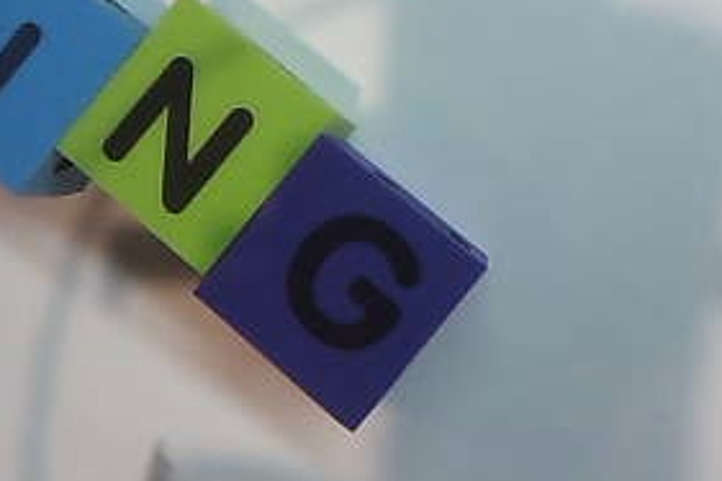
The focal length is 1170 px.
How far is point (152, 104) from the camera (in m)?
0.284
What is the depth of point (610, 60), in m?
0.319
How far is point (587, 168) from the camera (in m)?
0.317
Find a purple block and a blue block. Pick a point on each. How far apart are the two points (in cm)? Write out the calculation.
Purple block: at (343, 276), depth ≈ 27.3 cm
Blue block: at (16, 45), depth ≈ 29.2 cm
Difference across the image ≈ 9.8 cm
Depth difference = 29.2 - 27.3 = 1.9 cm
Total distance = √(difference across the image² + depth difference²) = √(9.8² + 1.9²) = 10.0 cm
